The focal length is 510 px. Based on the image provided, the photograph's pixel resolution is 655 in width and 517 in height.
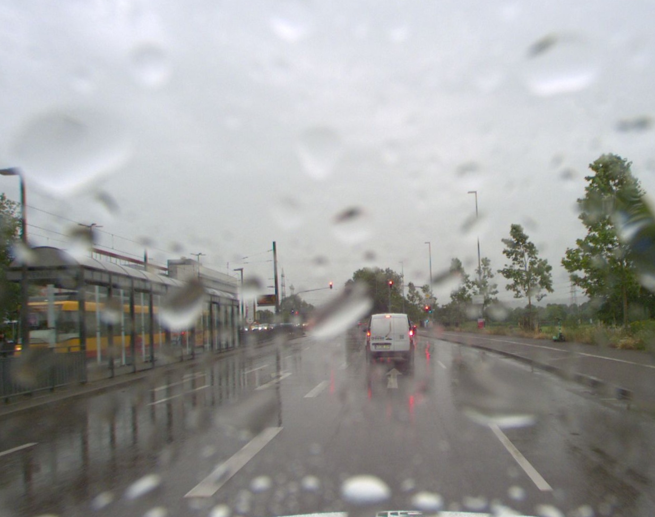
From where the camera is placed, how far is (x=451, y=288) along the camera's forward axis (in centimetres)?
5912

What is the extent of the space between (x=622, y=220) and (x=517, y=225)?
15.0 metres

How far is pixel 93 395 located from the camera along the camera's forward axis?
11.0 meters

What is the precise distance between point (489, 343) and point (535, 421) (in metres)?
20.4

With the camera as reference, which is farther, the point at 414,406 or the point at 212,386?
the point at 414,406

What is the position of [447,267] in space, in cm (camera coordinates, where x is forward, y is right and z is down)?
(6508, 1573, 123)

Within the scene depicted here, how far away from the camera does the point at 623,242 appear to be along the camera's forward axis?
19969mm

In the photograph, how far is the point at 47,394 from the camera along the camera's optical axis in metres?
10.9

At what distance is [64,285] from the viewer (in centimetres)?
1567

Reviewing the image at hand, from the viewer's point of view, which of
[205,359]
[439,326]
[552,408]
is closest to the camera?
[552,408]

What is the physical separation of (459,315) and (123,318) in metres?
48.3

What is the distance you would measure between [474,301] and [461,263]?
17.5 m

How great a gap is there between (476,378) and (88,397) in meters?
36.5

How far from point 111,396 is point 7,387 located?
1809 millimetres

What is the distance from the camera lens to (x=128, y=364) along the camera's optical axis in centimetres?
1511

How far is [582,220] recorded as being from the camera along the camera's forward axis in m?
23.0

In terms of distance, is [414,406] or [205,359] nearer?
[414,406]

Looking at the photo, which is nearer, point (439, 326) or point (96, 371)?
point (96, 371)

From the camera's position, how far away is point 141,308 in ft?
53.7

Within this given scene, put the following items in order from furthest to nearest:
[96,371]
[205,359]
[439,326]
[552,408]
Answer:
[439,326] → [205,359] → [96,371] → [552,408]

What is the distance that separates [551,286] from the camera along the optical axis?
33185 mm

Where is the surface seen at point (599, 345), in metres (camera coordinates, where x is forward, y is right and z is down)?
(19.57, 11.07, 3.47)

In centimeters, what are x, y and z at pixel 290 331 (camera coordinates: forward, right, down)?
(5036, -338, 711)
